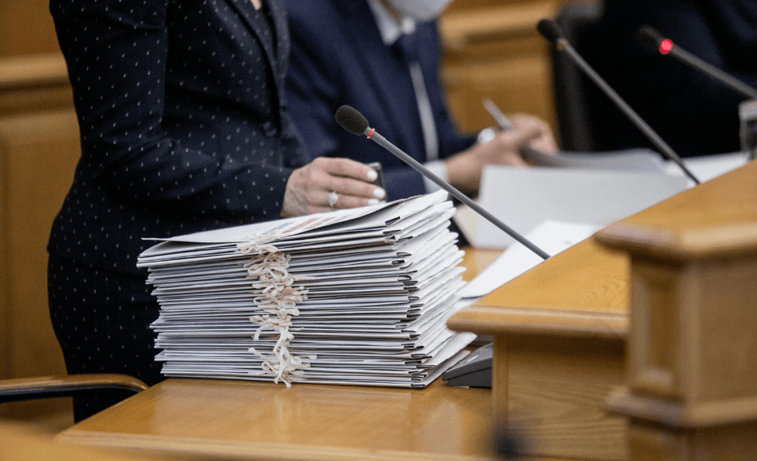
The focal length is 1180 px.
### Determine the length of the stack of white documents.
about 30.5 cm

